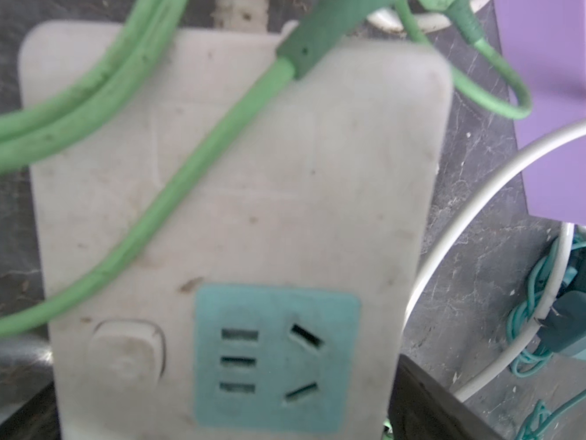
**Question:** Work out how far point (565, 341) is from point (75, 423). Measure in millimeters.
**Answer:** 303

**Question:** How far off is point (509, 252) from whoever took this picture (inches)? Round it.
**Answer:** 9

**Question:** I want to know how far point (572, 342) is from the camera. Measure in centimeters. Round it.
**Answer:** 25

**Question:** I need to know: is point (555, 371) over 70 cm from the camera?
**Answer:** No

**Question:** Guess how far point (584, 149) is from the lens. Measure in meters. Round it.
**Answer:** 0.18

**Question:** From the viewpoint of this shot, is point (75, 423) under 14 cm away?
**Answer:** Yes

